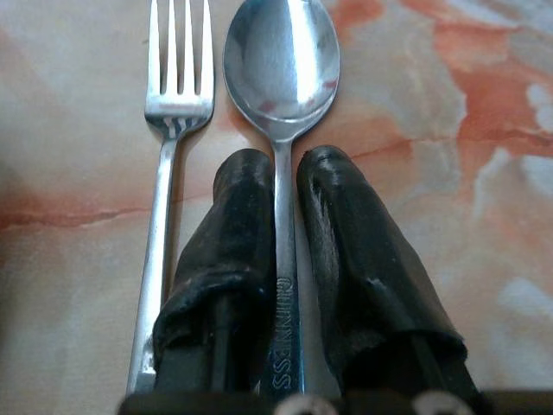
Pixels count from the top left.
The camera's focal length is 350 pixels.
### How far apart are the spot at pixel <470, 220> and the spoon at <282, 129> in real space, point to point in centimeters?
about 6.4cm

### Between the spot at pixel <117, 92> and the spot at pixel <426, 162>, how far is it in centimeters?
about 10.2cm

### Could you estimate how far the spot at pixel <426, 162> is from the camera in centimeters?
about 11.1cm

### Tell me the distance from the camera to the spoon at <282, 129>. Report lengths in centimeters.
about 11.3cm

### How far back from the lens is the spot at pixel <25, 73> in centimeters?
about 11.3cm

### Which is farther away in this picture, the spot at pixel <470, 220> or the spot at pixel <216, 212>?
the spot at pixel <470, 220>

### Taking depth into account, what's the distance between the spot at pixel <25, 73> and the spot at pixel <216, 212> in centimeters?
about 9.3cm

### Depth of the spot at pixel <117, 92> from the viewer in centimeters?
about 11.2cm

